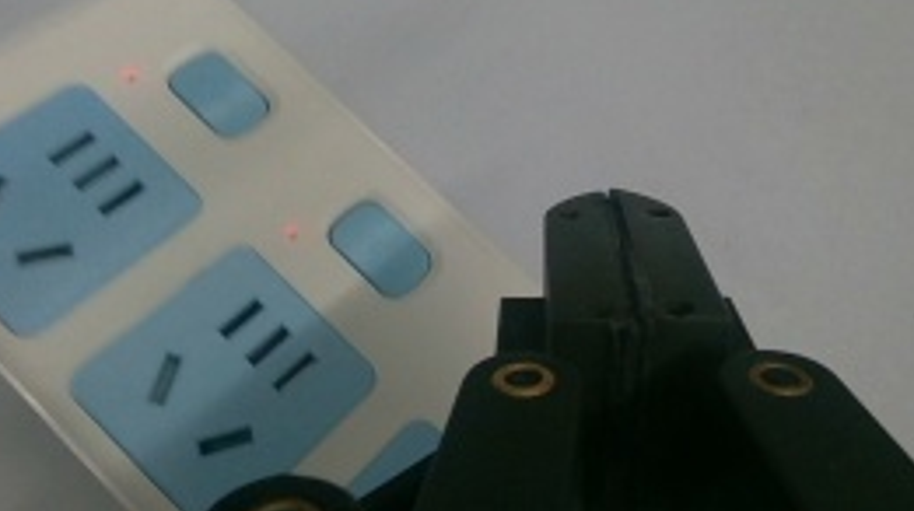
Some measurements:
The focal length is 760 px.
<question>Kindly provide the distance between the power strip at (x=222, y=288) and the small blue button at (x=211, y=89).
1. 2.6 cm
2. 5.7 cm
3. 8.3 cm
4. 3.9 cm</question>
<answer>4</answer>
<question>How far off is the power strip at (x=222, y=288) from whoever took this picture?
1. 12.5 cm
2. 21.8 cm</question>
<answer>1</answer>
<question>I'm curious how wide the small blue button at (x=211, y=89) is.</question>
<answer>1.0 cm</answer>
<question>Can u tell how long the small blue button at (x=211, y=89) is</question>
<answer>1.7 cm</answer>
